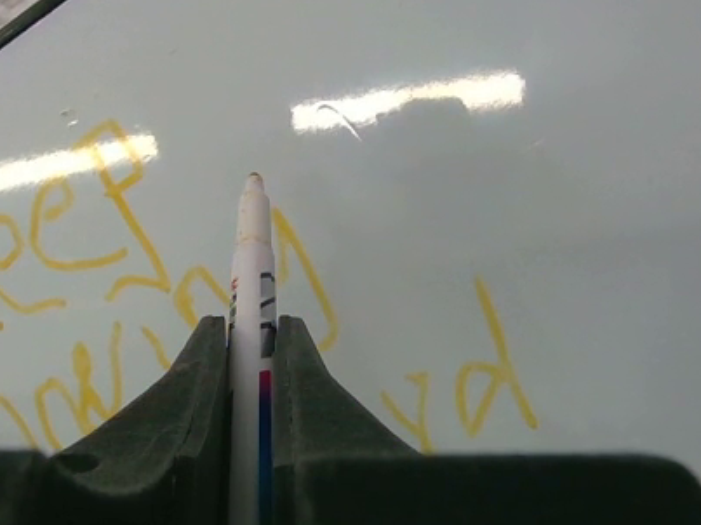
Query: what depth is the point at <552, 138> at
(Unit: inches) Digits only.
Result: 9.1
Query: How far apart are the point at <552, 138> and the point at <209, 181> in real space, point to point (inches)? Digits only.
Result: 4.7
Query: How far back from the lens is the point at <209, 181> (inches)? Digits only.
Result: 9.6
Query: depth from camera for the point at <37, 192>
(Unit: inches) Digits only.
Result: 9.9
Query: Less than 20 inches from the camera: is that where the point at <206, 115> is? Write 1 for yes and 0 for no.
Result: 1
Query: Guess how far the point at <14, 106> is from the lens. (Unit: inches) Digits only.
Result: 9.7
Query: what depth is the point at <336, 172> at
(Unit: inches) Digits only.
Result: 9.4
